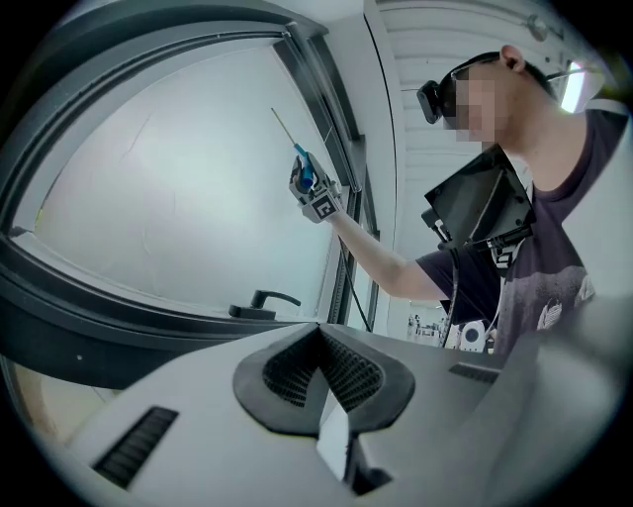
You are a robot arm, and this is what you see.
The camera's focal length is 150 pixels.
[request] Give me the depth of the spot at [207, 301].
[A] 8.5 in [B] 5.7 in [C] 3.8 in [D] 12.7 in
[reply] [A] 8.5 in
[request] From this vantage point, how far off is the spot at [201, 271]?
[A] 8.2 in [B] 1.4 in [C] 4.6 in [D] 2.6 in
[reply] [A] 8.2 in
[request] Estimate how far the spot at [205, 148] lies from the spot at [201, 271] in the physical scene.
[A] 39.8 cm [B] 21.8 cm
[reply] [B] 21.8 cm
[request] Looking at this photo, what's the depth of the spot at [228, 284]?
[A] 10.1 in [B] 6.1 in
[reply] [A] 10.1 in
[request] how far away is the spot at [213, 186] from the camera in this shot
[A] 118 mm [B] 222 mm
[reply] [B] 222 mm
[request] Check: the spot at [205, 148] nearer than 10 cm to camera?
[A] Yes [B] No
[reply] [B] No
